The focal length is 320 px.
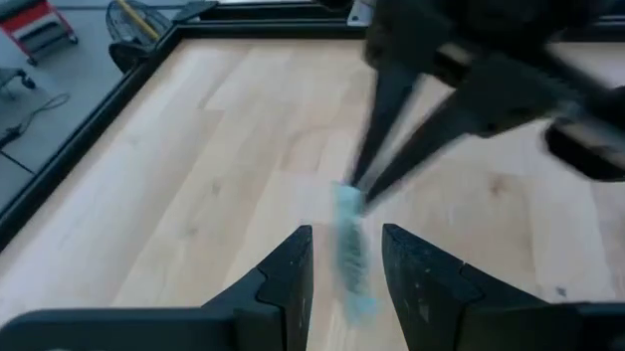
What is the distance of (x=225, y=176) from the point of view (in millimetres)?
343

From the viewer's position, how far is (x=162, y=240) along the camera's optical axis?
1.012 feet

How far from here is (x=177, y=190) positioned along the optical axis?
1.126ft

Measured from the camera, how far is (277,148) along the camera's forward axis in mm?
354

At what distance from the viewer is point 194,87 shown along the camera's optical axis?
0.451m

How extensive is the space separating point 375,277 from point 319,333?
59mm

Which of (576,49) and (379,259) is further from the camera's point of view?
(576,49)

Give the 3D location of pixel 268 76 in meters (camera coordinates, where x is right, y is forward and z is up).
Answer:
(-0.060, 0.438, 0.135)

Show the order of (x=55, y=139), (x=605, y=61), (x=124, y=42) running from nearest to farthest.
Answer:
(x=605, y=61)
(x=124, y=42)
(x=55, y=139)

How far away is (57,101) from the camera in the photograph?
2164mm

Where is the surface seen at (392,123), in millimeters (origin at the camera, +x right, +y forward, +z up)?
(31, 124, 20)

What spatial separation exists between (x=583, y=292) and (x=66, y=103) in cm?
269.6

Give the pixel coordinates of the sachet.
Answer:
(349, 257)

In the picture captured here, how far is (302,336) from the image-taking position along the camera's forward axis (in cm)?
8.0

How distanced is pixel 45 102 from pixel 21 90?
337mm

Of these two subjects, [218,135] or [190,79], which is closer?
[218,135]

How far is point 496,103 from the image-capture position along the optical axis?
0.372ft

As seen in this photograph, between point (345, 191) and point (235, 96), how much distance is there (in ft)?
1.103
